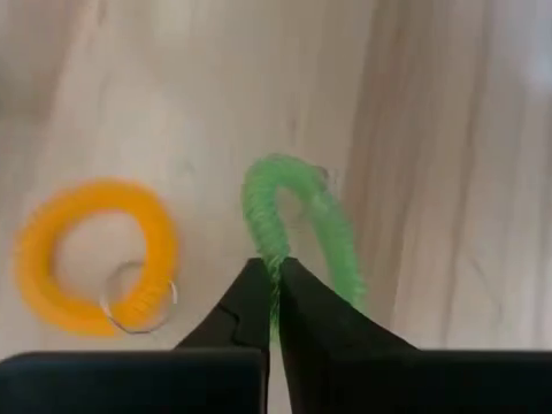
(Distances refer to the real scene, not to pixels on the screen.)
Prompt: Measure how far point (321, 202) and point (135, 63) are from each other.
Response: That's roughly 84 mm.

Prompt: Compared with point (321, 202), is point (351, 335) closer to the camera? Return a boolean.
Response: true

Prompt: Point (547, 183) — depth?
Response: Its depth is about 165 mm.

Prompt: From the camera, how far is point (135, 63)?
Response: It's 129 mm away.

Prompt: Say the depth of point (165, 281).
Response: I'd say 124 mm.

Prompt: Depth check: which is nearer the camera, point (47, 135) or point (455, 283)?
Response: Point (47, 135) is closer to the camera.

